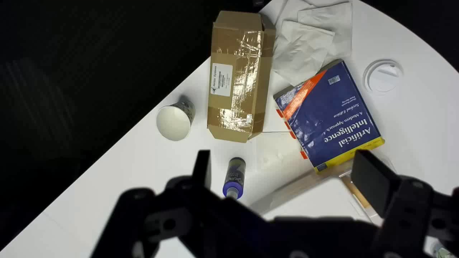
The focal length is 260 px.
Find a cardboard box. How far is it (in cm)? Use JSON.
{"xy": [235, 77], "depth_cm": 63.4}
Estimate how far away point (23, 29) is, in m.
1.49
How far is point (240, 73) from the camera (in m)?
0.63
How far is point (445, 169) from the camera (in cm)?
71.2
